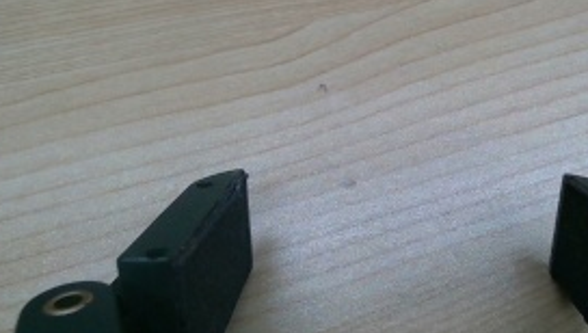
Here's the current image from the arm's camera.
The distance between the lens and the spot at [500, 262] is 0.10 m.
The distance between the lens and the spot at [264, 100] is 0.13 m.
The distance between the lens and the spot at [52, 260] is 0.11 m.
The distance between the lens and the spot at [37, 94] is 0.14 m.
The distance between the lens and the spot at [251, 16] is 0.15 m.
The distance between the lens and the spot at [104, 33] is 0.15 m.
